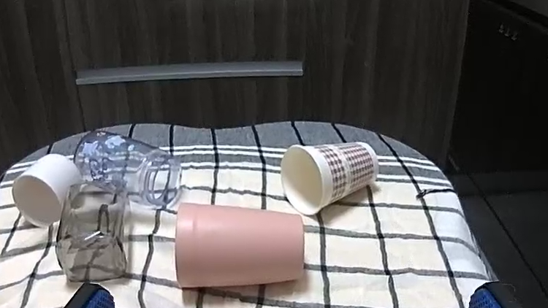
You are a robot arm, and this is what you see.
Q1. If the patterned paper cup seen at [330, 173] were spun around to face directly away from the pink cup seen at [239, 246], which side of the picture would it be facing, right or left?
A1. right

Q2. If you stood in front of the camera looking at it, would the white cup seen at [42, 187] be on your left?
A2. no

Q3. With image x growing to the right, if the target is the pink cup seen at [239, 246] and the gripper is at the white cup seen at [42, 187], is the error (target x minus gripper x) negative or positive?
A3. positive

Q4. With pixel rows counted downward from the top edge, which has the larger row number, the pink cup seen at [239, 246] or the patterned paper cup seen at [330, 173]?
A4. the pink cup

